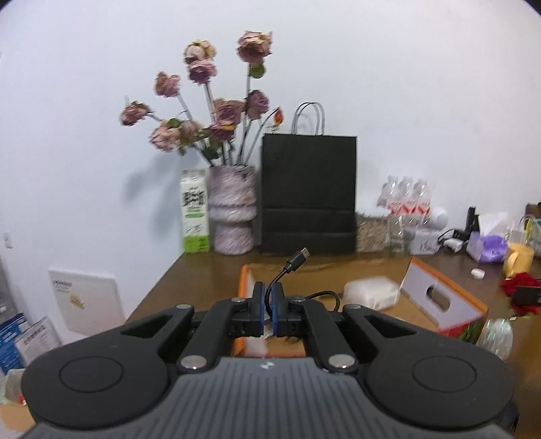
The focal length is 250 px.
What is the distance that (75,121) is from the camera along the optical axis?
69.8 cm

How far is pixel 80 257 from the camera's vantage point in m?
0.823

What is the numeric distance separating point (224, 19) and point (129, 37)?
1.195 ft

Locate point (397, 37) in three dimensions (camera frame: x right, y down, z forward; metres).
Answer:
(0.462, -0.679, 0.629)

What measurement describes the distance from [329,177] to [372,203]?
227mm

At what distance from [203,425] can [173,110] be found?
838mm

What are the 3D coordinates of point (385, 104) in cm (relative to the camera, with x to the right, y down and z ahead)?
(38.4, -39.9, 69.8)

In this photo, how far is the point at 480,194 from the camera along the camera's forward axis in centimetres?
76.0

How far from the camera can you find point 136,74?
0.670 metres

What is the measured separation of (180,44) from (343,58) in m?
0.542

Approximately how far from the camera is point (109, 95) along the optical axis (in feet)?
2.242

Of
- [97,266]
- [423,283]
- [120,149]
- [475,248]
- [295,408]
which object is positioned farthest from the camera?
[97,266]

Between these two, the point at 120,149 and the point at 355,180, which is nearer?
the point at 355,180

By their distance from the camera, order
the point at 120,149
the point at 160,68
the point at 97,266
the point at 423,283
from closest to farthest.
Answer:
the point at 423,283 < the point at 160,68 < the point at 120,149 < the point at 97,266

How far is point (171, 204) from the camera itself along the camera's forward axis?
0.777 metres

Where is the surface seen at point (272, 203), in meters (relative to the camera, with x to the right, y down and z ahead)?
(0.009, -0.060, 0.664)

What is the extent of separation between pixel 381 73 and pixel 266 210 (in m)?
0.605

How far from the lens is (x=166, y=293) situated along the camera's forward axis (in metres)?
0.462

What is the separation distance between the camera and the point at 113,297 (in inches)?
33.54

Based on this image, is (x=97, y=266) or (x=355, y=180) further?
(x=97, y=266)

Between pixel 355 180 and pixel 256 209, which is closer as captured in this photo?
pixel 355 180

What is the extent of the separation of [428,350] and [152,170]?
84.6 centimetres

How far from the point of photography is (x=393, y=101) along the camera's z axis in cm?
69.3
